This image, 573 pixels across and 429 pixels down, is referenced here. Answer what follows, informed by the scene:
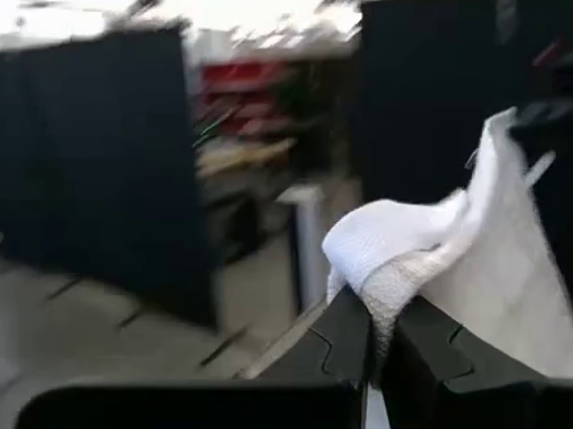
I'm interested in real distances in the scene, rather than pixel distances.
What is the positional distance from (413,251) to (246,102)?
145.25 inches

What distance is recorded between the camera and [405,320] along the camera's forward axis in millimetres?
75

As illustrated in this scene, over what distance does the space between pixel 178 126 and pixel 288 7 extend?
8.316 ft

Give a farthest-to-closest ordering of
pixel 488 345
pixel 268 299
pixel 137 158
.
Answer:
pixel 268 299, pixel 137 158, pixel 488 345

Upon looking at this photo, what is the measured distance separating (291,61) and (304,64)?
111 mm

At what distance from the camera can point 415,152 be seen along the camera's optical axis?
989mm

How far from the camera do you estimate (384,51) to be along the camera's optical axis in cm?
98.8

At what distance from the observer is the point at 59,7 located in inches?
122.29

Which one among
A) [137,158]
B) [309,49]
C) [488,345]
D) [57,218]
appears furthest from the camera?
[309,49]

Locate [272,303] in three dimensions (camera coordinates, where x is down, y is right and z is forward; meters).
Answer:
(0.529, -0.073, 2.541)

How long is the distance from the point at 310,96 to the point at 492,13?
284.1cm

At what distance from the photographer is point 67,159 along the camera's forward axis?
1.858 m

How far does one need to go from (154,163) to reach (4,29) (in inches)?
87.42

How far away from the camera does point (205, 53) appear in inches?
139.38

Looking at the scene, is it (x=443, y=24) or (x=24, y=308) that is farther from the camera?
(x=24, y=308)

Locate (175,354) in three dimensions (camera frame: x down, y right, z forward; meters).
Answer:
(0.687, -0.533, 2.142)

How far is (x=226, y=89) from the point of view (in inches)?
143.45

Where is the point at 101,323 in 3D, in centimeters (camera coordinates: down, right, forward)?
(60.3, -100.7, 247.0)

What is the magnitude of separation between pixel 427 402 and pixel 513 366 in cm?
1.4

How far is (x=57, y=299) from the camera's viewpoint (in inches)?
108.32

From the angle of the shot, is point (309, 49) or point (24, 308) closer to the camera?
point (24, 308)

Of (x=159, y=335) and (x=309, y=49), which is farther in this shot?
(x=309, y=49)

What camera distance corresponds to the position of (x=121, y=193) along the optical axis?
173.7 cm
